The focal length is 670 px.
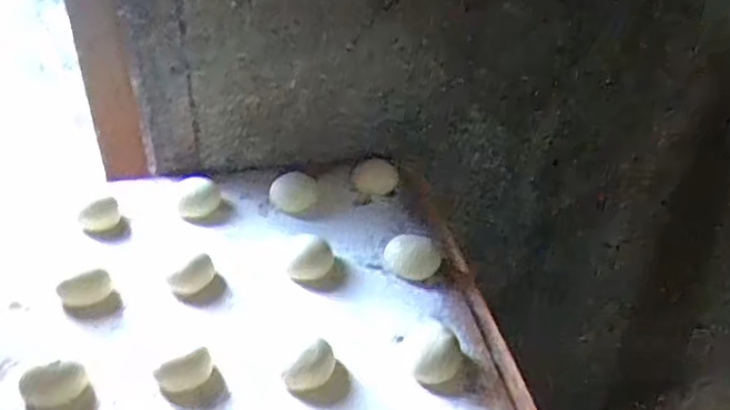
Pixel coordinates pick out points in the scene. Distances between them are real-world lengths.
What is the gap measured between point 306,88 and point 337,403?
1.117 feet

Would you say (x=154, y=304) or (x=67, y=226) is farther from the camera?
(x=67, y=226)

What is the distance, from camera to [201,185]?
0.655 meters

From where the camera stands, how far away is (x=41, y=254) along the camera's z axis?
608mm

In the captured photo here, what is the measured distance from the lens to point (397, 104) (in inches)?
27.59

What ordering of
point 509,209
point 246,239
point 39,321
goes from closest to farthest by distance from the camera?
point 39,321
point 246,239
point 509,209

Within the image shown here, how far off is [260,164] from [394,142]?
5.93 inches

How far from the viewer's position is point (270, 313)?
1.800 ft

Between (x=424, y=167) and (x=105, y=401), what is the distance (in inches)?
16.92

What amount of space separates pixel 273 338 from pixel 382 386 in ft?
0.311

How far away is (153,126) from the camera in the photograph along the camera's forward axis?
0.693 metres

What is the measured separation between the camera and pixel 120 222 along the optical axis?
0.636 meters

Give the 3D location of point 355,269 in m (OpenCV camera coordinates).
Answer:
(-0.008, 0.057, 0.593)

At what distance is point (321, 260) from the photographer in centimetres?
58.7

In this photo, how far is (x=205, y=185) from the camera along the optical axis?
0.655 metres

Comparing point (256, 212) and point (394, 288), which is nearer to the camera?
point (394, 288)

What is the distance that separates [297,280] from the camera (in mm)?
573

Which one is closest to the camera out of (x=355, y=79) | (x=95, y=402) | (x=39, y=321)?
(x=95, y=402)

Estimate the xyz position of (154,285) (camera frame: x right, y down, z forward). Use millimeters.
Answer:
(-178, 68, 570)

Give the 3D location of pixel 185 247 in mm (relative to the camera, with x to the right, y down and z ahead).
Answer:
(-162, 39, 609)

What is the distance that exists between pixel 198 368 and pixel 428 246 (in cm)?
22.0

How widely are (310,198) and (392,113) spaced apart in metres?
0.130

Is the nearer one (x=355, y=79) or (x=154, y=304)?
(x=154, y=304)
